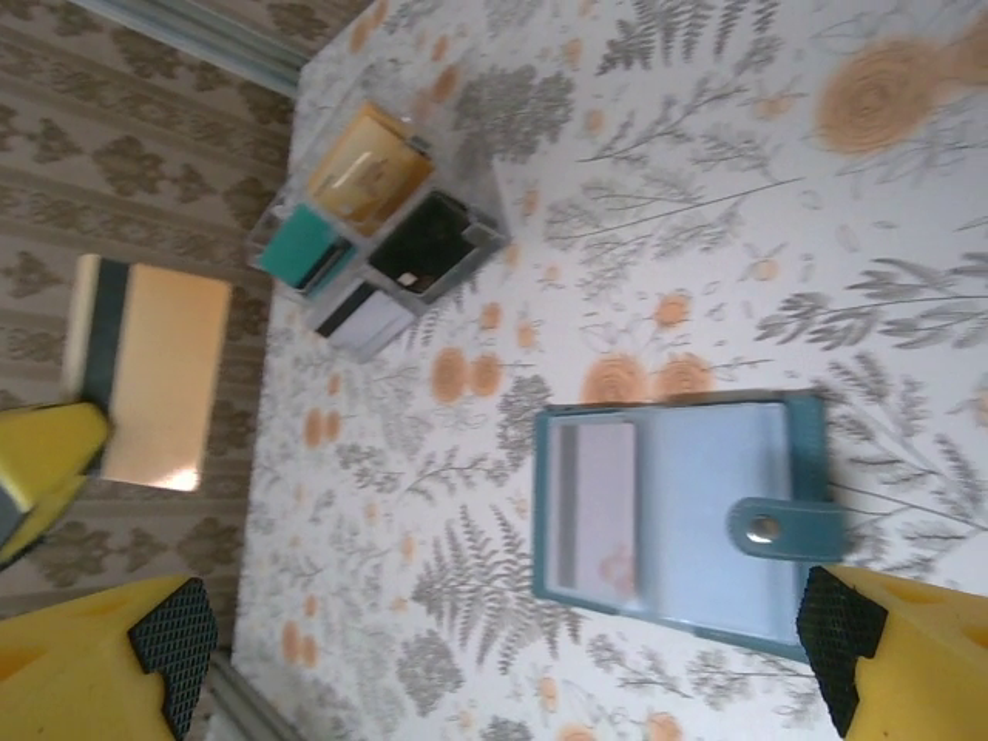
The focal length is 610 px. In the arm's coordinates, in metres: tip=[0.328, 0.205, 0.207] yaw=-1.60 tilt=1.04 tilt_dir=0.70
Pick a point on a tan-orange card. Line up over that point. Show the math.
Tan-orange card: at (147, 371)
Where the gripper would land: (903, 551)
Error right in the picture ≈ -0.181 m
Error up in the picture ≈ 0.072 m
Picture right, in the arm's axes = (cos(yaw), sin(yaw)) = (cos(-1.60), sin(-1.60)) = (-0.029, -1.000)
Picture up, in the arm's axes = (-sin(yaw), cos(yaw)) = (1.000, -0.029)
Move = error right × picture right + error up × picture up = -0.181 × (-0.029, -1.000) + 0.072 × (1.000, -0.029) = (0.077, 0.179) m
Goal = tip + move = (0.328, 0.205) + (0.077, 0.179) = (0.405, 0.384) m
Length of the move = √(0.077² + 0.179²) = 0.195 m
Lined up before moving (within 0.02 m)? 0.195 ≥ 0.02, so no
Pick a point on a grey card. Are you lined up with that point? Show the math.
Grey card: at (595, 502)
Where the gripper would land: (903, 551)
Error right in the picture ≈ -0.132 m
Error up in the picture ≈ 0.024 m
Picture right, in the arm's axes = (cos(yaw), sin(yaw)) = (cos(-1.60), sin(-1.60)) = (-0.029, -1.000)
Picture up, in the arm's axes = (-sin(yaw), cos(yaw)) = (1.000, -0.029)
Move = error right × picture right + error up × picture up = -0.132 × (-0.029, -1.000) + 0.024 × (1.000, -0.029) = (0.028, 0.131) m
Goal = tip + move = (0.328, 0.205) + (0.028, 0.131) = (0.356, 0.336) m
Length of the move = √(0.028² + 0.131²) = 0.134 m
Lined up (within 0.02 m)? 0.134 ≥ 0.02, so no
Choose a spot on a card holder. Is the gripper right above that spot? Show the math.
Card holder: at (695, 533)
Where the gripper would land: (903, 551)
Error right in the picture ≈ -0.076 m
Error up in the picture ≈ 0.008 m
Picture right, in the arm's axes = (cos(yaw), sin(yaw)) = (cos(-1.60), sin(-1.60)) = (-0.029, -1.000)
Picture up, in the arm's axes = (-sin(yaw), cos(yaw)) = (1.000, -0.029)
Move = error right × picture right + error up × picture up = -0.076 × (-0.029, -1.000) + 0.008 × (1.000, -0.029) = (0.010, 0.076) m
Goal = tip + move = (0.328, 0.205) + (0.010, 0.076) = (0.338, 0.281) m
Length of the move = √(0.010² + 0.076²) = 0.077 m
Lined up (within 0.02 m)? 0.077 ≥ 0.02, so no
